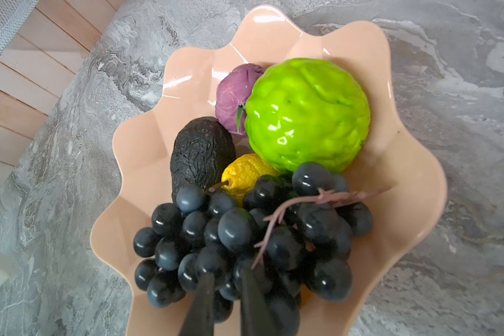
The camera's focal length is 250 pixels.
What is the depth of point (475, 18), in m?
0.186
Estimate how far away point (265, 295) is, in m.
0.108
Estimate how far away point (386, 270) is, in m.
0.114
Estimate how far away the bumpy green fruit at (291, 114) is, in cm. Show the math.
Actual span ≈ 7.0 cm
Endpoints: (246, 113), (369, 116)
Span in the image = √((369 − 246)² + (116 − 113)²) = 123 px
Depth = focal length × actual span / span in the image = 250 × 7.0 / 123 = 14.2 cm
